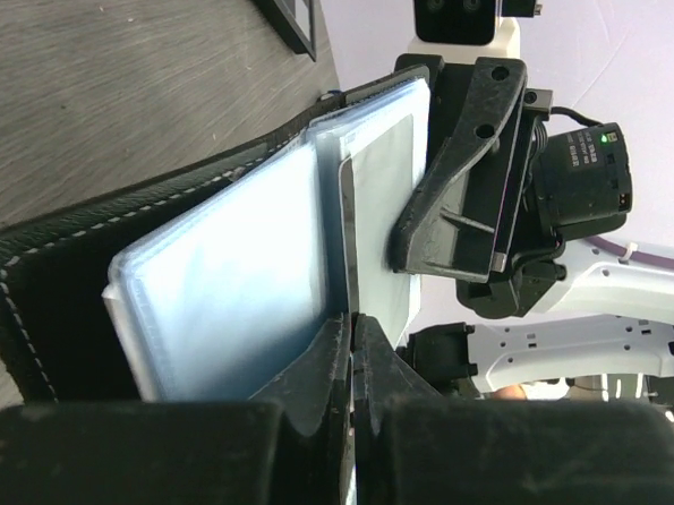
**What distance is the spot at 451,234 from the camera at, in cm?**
Around 20.5 centimetres.

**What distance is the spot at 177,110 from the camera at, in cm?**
Around 30.8 centimetres.

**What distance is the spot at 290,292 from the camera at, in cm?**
Around 11.1 centimetres.

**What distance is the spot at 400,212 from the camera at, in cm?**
Around 16.4 centimetres.

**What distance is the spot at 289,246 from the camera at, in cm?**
Around 10.8 centimetres.

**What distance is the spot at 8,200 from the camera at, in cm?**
Around 19.4 centimetres.

